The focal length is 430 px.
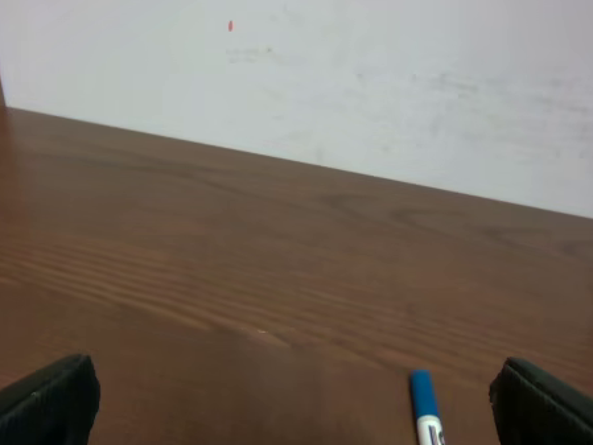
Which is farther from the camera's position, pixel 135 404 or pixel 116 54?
pixel 116 54

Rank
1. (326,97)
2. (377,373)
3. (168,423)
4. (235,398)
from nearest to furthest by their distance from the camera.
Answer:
1. (168,423)
2. (235,398)
3. (377,373)
4. (326,97)

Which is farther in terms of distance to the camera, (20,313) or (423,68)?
(423,68)

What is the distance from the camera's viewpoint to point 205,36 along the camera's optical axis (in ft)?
1.886

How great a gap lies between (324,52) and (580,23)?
0.298 m

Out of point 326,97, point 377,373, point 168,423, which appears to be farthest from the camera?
point 326,97

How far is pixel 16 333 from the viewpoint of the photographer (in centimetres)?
29.9

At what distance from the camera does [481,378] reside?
0.322 meters

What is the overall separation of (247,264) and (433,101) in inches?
13.34

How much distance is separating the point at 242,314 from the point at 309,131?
341mm

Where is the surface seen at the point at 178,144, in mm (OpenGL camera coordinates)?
(-175, 116, -639)

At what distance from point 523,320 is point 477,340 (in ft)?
0.210

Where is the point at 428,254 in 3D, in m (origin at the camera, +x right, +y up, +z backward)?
(0.142, -0.034, -0.464)

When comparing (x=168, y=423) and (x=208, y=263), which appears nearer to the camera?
(x=168, y=423)

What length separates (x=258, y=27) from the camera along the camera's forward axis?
0.558 m

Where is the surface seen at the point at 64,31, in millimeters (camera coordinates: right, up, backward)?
(-330, 272, -604)

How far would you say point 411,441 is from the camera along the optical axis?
0.877ft

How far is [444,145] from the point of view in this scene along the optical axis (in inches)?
23.22

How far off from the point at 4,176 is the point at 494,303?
55.1 centimetres

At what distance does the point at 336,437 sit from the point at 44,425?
0.727 feet

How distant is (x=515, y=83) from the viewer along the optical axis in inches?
21.13

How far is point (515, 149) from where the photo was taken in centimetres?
57.5

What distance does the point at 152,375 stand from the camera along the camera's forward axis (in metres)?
0.285
